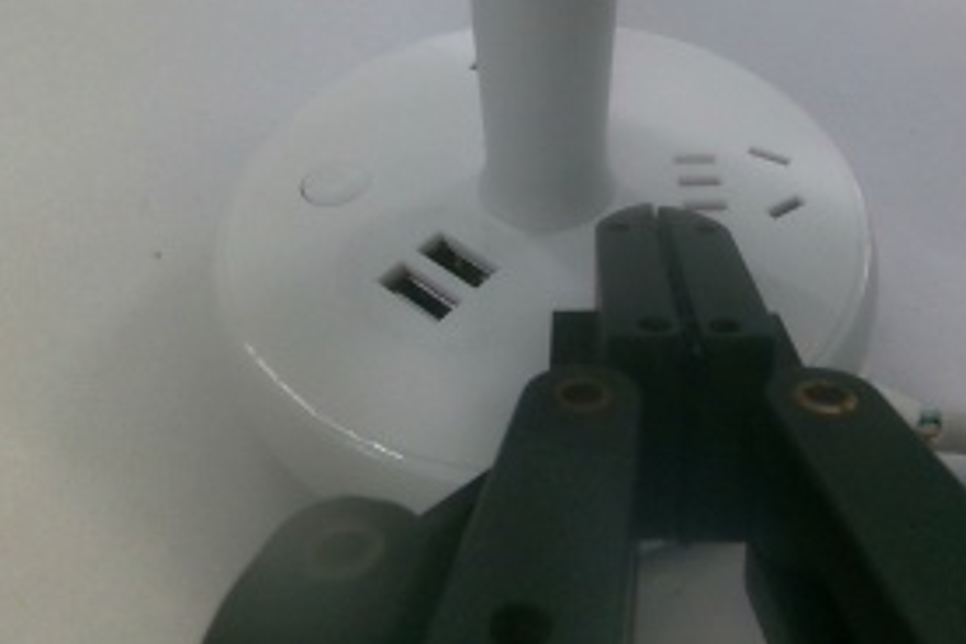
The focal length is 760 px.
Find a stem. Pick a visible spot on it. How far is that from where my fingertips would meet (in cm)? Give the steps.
Where the fingertips would meet: at (647, 274), depth ≈ 11.2 cm
Stem: at (544, 5), depth ≈ 10.0 cm
Ahead = object depth - fingertip depth = 10.0 - 11.2 = -1.2 cm
Right of the fingertips ≈ -1.4 cm
Down from the fingertips ≈ -3.6 cm
Total distance = √(ahead² + right² + down²) = √((-1.2)² + (-1.4)² + (-3.6)²) = 4.0 cm
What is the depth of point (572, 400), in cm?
7.1
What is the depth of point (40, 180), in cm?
17.7
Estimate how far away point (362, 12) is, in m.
0.23
